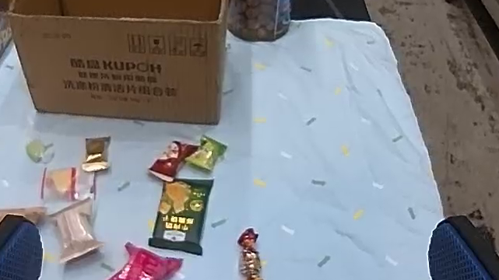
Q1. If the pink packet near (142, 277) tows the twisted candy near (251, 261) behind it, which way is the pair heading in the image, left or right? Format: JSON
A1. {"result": "left"}

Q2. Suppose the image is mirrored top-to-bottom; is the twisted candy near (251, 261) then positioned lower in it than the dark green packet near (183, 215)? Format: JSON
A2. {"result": "no"}

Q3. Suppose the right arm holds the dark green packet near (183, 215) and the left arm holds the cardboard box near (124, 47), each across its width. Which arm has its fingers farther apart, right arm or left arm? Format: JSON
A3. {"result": "left arm"}

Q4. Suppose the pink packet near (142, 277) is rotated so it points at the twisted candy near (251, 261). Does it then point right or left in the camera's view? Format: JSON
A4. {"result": "right"}

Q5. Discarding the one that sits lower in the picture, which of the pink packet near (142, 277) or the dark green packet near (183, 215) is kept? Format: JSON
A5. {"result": "the dark green packet"}

